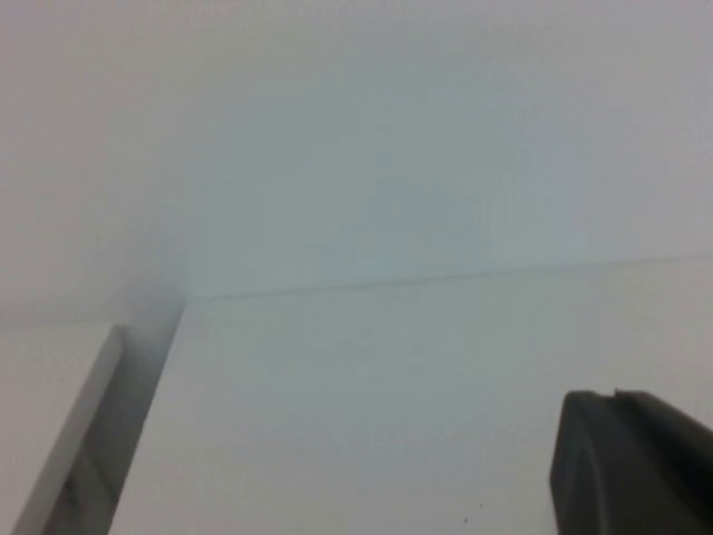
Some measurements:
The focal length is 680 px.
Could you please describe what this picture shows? The picture shows a plain, pale surface meeting a light bluish-grey wall, with a raised pale edge beside a gap on the left and a dark, rounded object at the lower right.
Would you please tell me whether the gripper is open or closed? I'm afraid I can't tell, because not enough of the gripper is clearly visible.
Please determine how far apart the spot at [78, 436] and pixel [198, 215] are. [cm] 20.9 centimeters
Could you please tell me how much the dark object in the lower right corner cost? Sorry, I can't tell.
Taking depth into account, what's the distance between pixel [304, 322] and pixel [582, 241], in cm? 26.3 centimeters
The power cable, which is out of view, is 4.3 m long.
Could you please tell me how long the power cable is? The power cable is 4.3 m long.
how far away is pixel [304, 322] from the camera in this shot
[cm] 61.0 centimeters
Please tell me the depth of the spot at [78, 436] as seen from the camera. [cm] 55.8 centimeters
